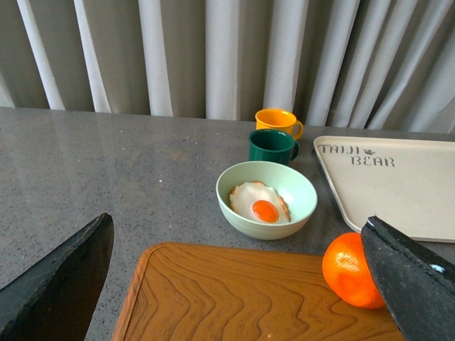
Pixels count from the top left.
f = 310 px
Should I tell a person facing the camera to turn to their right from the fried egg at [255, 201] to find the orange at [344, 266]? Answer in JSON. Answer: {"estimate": "no"}
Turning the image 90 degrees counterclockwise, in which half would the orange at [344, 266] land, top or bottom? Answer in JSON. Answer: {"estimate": "top"}
